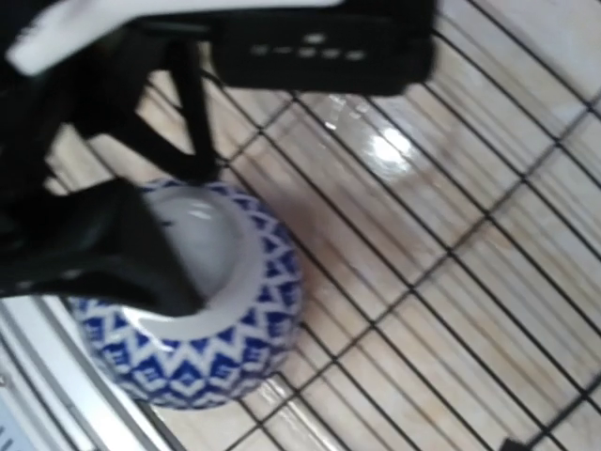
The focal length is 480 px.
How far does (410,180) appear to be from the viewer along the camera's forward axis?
0.257m

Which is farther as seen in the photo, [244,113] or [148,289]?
[244,113]

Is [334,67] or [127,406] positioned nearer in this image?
[334,67]

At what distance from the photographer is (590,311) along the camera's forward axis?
0.758 feet

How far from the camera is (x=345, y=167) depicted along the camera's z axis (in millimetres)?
265

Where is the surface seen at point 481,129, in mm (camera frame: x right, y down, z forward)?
(102, -53, 252)

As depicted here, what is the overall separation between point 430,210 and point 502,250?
4.4 cm

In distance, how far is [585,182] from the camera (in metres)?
0.238

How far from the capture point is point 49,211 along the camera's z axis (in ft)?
0.362

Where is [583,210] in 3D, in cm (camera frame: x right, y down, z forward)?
(15.6, -0.8, 23.7)

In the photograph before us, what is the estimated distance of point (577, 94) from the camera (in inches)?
9.56

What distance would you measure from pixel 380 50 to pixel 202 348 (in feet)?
0.440

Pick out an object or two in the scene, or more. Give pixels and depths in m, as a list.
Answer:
- bowl (225, 352): 0.188 m

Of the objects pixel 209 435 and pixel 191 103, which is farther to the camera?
pixel 209 435

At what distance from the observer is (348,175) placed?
264 mm

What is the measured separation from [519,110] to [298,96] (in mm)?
127

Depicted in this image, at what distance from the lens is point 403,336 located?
25.0cm

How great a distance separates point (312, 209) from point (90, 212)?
0.170 m
